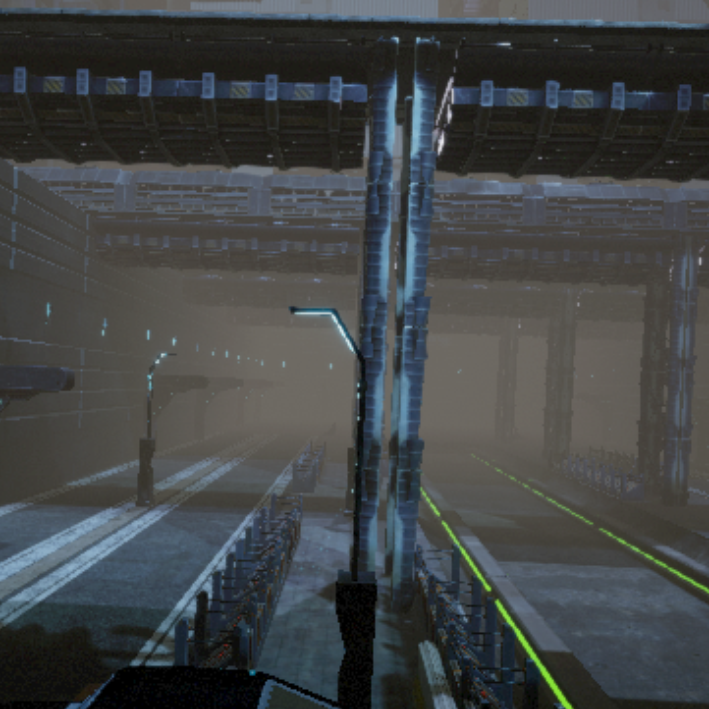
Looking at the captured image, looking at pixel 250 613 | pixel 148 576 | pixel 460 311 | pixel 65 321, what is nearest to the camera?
pixel 250 613

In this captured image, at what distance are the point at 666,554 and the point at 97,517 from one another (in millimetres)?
18956

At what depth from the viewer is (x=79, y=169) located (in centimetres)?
2862

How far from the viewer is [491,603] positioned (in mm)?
10440

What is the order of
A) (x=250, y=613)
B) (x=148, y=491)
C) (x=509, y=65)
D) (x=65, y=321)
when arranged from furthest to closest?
(x=65, y=321)
(x=148, y=491)
(x=509, y=65)
(x=250, y=613)

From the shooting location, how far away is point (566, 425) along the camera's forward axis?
43131mm

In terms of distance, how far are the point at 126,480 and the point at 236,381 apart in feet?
66.8

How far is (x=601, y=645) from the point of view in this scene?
578 inches

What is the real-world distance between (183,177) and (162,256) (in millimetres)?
3644

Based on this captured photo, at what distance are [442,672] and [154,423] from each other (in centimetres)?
3038

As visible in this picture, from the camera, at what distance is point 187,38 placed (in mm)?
13401

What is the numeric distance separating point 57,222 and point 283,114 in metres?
15.2

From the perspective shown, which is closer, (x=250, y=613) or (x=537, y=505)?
(x=250, y=613)

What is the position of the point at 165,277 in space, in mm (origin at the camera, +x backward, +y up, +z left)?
(-39893, 4782, 12096)

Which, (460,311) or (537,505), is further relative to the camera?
(460,311)

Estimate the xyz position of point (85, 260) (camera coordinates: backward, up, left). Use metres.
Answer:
(-27.79, 4.13, 12.04)

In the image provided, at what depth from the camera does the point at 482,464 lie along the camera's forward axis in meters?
49.7

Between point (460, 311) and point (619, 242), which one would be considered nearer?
point (619, 242)

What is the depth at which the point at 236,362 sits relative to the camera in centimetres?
6591

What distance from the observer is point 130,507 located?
2235cm

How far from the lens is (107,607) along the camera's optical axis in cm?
1241

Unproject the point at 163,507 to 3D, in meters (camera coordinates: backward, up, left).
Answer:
(-22.49, -5.66, 7.04)

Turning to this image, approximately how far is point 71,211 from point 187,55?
15.3 metres
